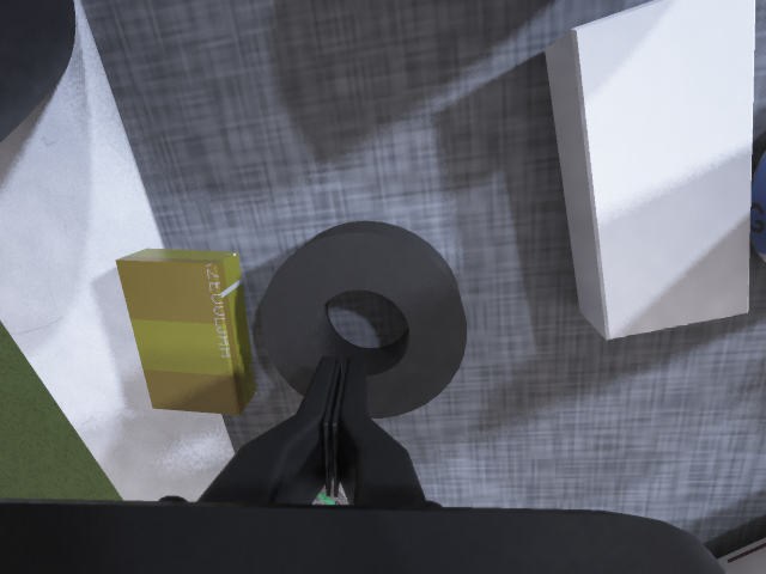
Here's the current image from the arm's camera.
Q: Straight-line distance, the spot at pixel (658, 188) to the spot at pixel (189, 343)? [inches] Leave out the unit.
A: 6.0
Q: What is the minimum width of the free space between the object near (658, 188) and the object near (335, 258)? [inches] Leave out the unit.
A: 1.5
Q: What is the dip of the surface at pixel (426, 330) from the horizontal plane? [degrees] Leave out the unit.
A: 0
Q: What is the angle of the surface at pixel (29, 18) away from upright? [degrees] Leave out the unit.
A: 29
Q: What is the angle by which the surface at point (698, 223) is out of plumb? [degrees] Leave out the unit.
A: 90
